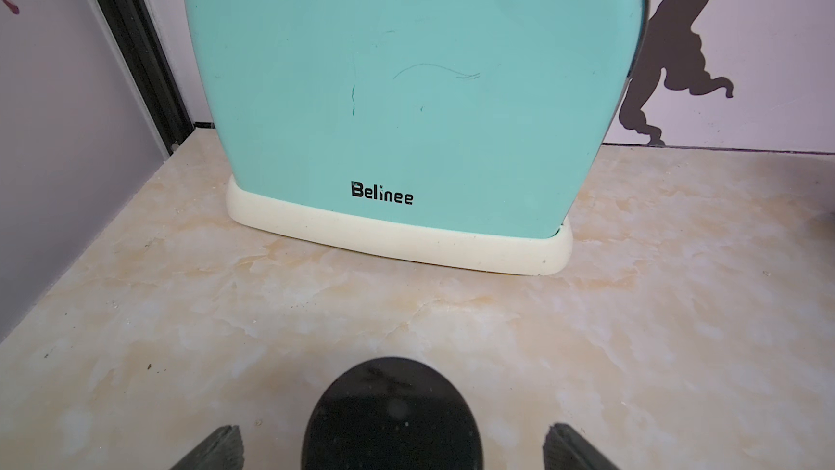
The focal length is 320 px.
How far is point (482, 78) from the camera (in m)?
0.16
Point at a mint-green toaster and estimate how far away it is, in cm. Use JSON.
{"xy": [412, 110], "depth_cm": 17.4}
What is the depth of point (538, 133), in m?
0.17
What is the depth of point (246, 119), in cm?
20.1
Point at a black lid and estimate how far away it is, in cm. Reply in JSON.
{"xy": [390, 443], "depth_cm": 7.3}
